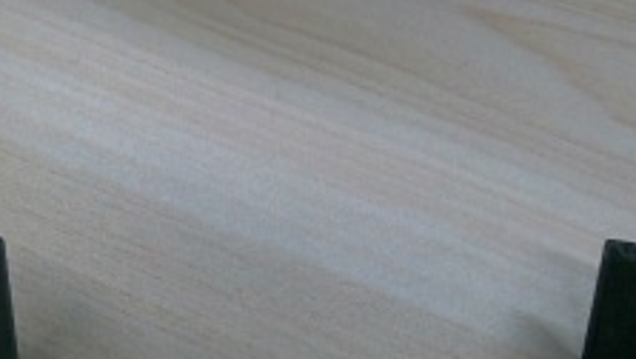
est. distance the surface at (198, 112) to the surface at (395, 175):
4.0 cm.
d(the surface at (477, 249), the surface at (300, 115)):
4.2 cm.
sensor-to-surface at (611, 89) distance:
13.5 cm.
